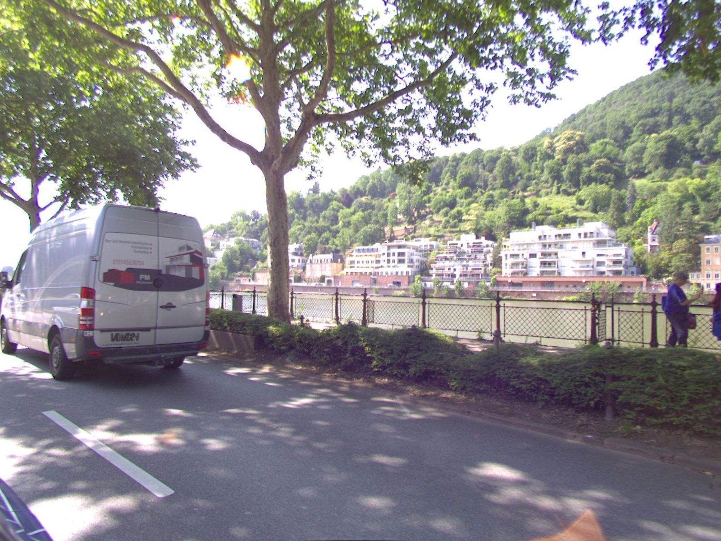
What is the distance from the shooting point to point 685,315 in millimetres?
8972

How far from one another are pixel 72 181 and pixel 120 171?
3239mm

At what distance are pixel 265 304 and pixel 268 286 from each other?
53cm

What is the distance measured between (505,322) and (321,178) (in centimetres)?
1153

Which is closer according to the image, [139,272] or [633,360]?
[139,272]

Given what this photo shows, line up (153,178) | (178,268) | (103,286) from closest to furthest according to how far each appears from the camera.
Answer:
(103,286) < (178,268) < (153,178)

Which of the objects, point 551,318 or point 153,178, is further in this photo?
point 153,178

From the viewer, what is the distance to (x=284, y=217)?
12.2 meters

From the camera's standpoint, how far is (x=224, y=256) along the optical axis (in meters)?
6.83

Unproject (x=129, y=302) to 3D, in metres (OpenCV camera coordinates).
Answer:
(-2.93, 0.40, 5.68)

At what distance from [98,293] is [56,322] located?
155 cm

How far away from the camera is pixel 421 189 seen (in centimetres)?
1907

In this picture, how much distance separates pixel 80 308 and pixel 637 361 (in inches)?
388

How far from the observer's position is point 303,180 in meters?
19.8

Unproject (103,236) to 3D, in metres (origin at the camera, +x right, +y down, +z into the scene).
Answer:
(-3.37, -0.44, 5.87)

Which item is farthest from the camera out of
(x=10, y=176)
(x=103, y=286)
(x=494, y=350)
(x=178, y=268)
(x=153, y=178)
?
(x=10, y=176)

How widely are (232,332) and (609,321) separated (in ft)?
29.3

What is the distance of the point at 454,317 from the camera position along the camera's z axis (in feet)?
41.3

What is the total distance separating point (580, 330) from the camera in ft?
34.2

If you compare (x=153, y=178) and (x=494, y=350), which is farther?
(x=153, y=178)

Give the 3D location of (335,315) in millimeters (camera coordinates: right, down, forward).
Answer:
(-896, 1592, 16270)

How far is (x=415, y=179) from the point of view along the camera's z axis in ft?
62.5

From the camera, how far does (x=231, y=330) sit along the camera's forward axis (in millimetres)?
6876
